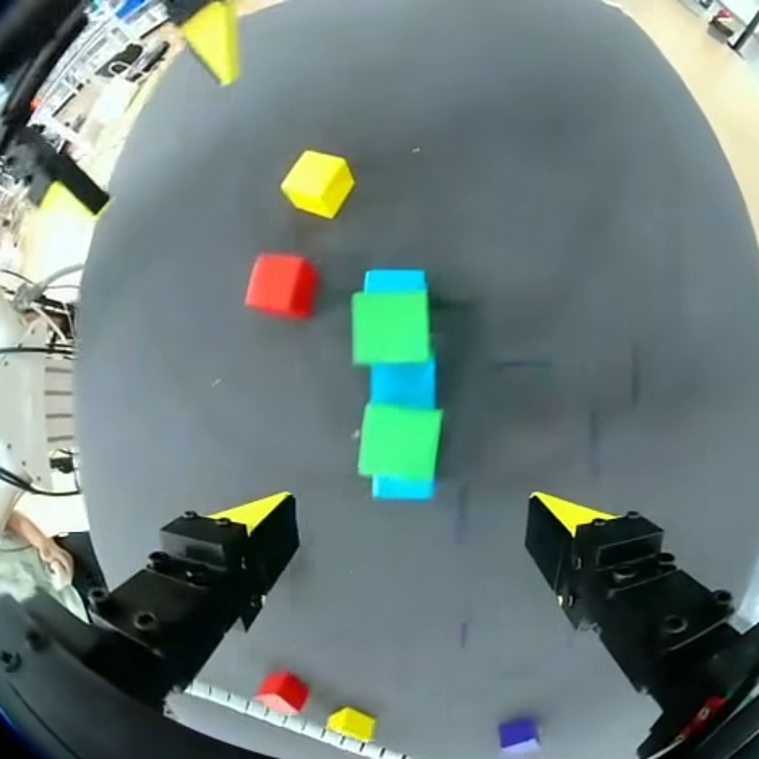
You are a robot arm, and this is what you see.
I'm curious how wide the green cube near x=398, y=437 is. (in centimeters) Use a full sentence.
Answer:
Measured across, the green cube near x=398, y=437 comes to 3.1 centimeters.
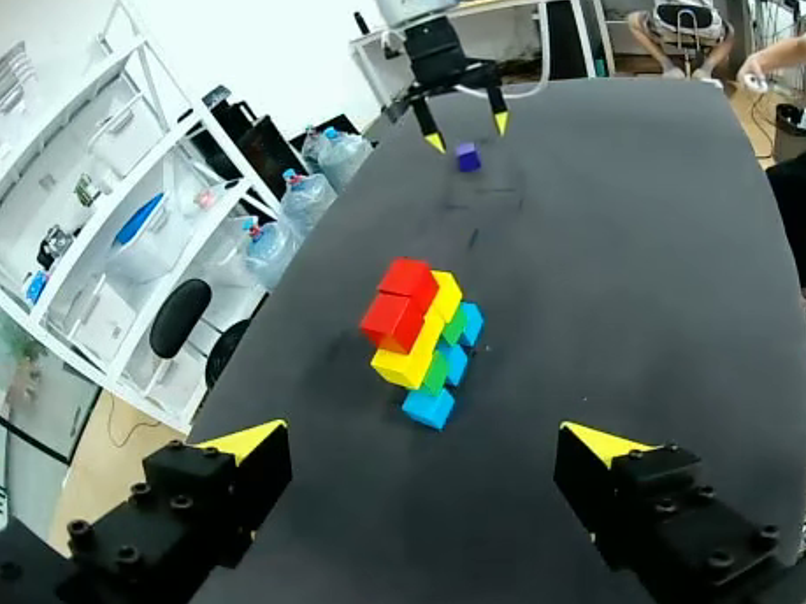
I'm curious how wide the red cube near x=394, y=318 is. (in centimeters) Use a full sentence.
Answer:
Measured across, the red cube near x=394, y=318 comes to 3.9 centimeters.
